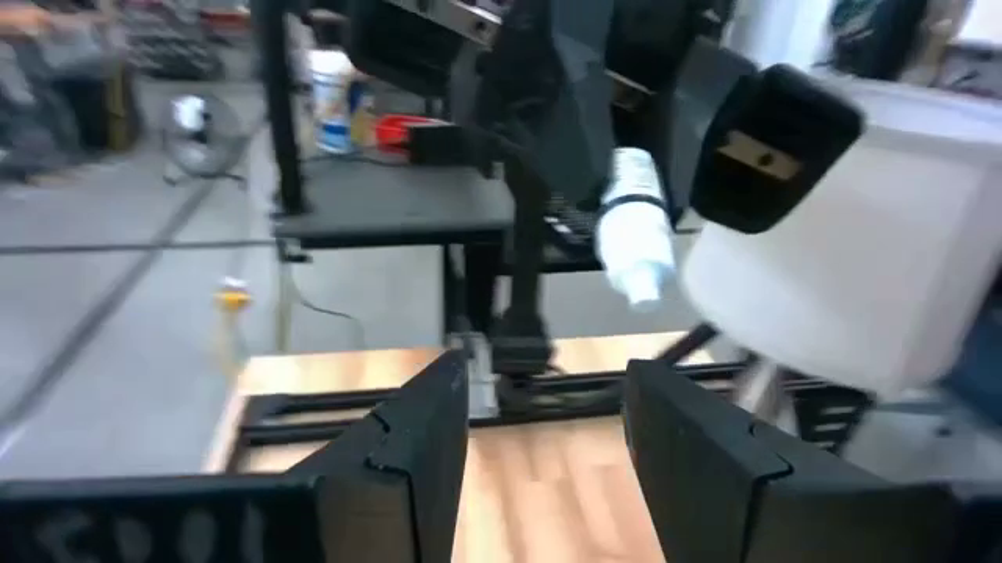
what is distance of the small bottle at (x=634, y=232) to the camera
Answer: Estimated at 4.5 in.
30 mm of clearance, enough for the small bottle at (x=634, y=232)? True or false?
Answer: true
